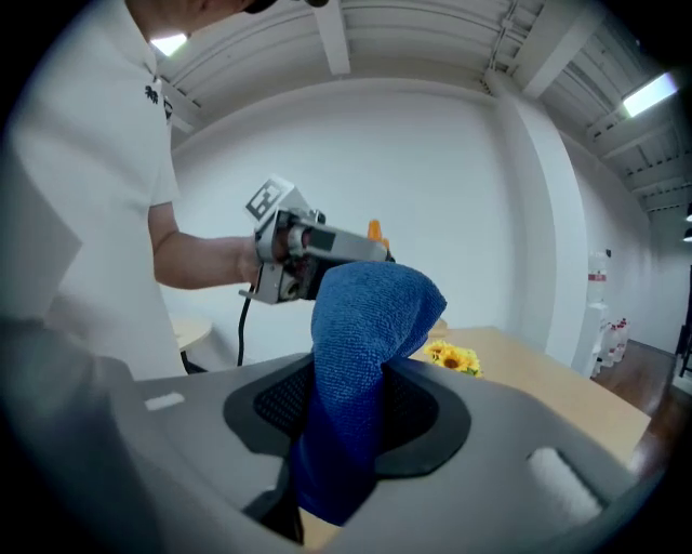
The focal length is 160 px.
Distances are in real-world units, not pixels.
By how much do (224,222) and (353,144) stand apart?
110.7 centimetres

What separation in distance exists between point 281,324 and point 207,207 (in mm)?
1190

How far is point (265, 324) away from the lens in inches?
41.34

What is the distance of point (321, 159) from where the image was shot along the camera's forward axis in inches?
37.40

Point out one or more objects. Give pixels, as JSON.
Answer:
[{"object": "blue cloth", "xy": [366, 335]}]

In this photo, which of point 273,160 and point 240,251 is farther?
point 273,160

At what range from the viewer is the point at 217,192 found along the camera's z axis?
1.063 m

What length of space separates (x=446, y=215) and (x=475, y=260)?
0.331m

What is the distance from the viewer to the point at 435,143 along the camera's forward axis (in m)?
0.854

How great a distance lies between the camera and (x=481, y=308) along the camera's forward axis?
2.857 ft

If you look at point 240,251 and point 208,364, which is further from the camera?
point 208,364

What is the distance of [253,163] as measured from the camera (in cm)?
101.0

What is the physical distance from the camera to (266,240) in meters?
0.165

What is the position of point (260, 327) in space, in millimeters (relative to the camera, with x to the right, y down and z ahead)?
(-631, 377, 1059)

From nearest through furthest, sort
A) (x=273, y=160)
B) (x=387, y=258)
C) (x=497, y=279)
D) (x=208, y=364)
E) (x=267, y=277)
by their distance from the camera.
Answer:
(x=387, y=258), (x=267, y=277), (x=497, y=279), (x=273, y=160), (x=208, y=364)

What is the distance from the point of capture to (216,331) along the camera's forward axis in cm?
110.3

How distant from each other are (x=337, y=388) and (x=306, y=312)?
3.208 feet

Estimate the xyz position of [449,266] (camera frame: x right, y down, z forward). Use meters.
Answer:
(0.605, -0.048, 0.887)
